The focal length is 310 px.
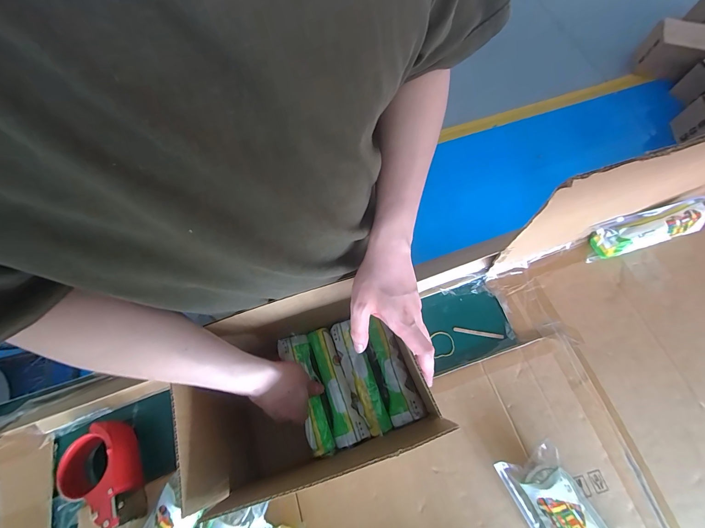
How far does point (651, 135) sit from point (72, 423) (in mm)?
2479

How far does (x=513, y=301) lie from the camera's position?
537 mm

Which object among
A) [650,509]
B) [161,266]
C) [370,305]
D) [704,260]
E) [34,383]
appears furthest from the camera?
[34,383]

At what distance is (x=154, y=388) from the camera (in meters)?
0.507

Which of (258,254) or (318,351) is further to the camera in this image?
(318,351)

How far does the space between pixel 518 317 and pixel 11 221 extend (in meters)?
0.596

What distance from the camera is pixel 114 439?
17.65 inches

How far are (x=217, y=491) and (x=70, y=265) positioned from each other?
0.958 ft

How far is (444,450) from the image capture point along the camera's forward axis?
0.467 meters

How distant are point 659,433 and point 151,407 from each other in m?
0.794

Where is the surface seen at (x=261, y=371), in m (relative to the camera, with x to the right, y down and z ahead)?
(-0.101, 0.119, 0.344)

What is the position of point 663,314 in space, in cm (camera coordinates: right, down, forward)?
(51.8, 8.4, 51.7)

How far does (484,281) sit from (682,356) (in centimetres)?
30.8

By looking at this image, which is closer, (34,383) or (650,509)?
(650,509)

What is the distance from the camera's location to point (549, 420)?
470 millimetres

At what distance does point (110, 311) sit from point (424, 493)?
1.517ft

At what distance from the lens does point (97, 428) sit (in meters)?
0.456

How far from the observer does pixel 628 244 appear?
19.70 inches

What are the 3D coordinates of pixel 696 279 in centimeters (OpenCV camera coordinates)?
(58.5, 2.6, 52.9)

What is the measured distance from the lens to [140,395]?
504mm

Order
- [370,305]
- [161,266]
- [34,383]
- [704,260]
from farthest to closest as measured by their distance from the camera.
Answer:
[34,383]
[704,260]
[370,305]
[161,266]

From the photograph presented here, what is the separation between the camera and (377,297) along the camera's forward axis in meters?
0.325
